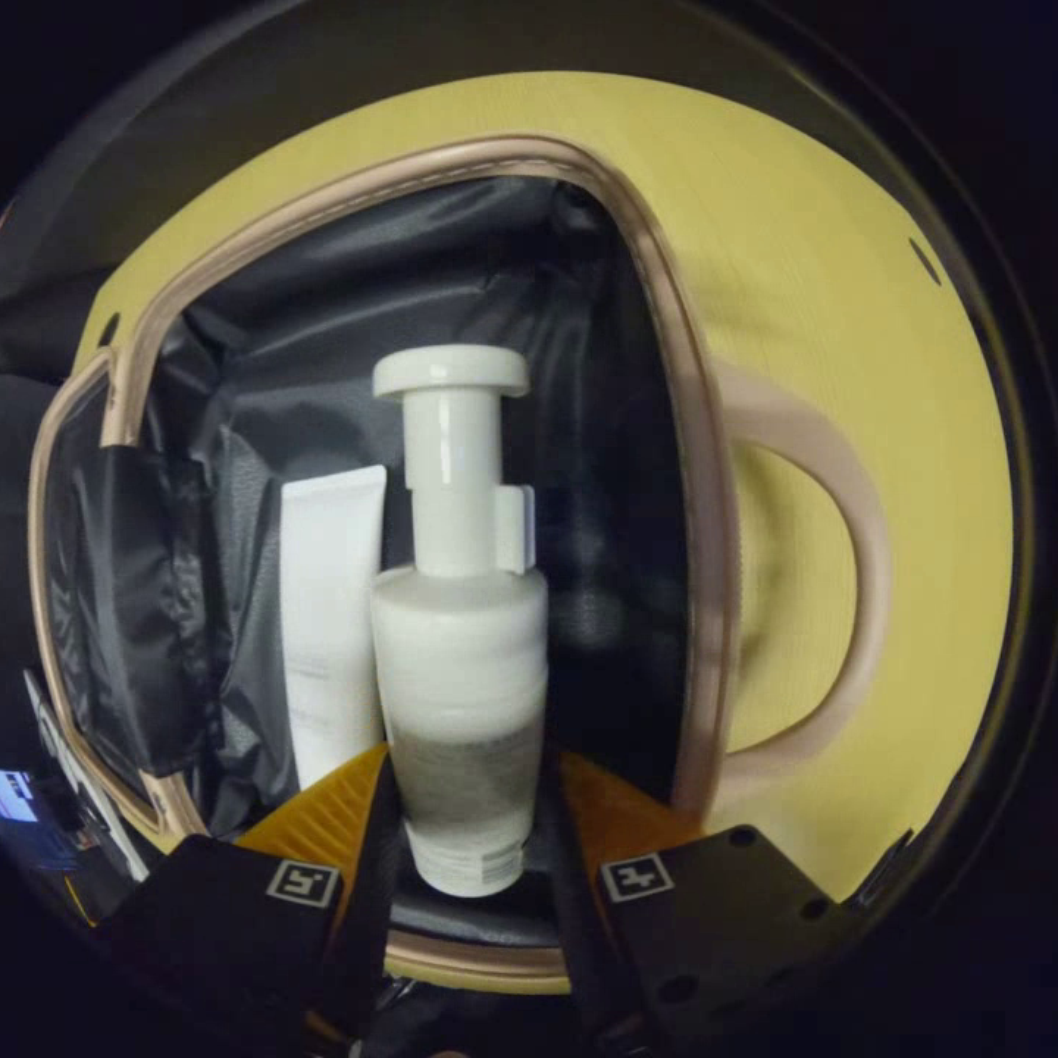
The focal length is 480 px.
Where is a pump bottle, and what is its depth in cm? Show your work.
Pixel: (460, 691)
Edge pixels: (371, 620), (547, 620)
Size in pixels = 547 - 371 = 176 px
Real size ~ 3.7 cm
Distance from the camera = focal length * real size / size in pixels = 480 * 3.7 / 176 = 10.1 cm
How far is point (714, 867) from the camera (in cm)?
6.4
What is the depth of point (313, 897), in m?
0.063
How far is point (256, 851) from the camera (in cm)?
7.5
